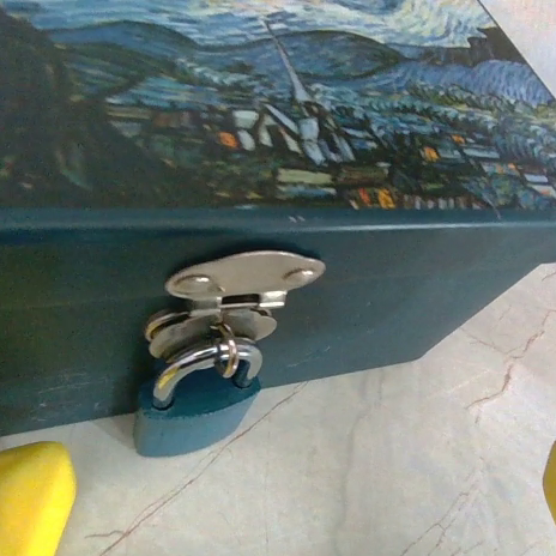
If this photo were mirrored horizontally, which would appear on the left, the Starry Night lid or the padlock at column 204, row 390?

The Starry Night lid.

If the padlock got shoved away from the Starry Night lid, would it move to the right from the camera's view?

No.

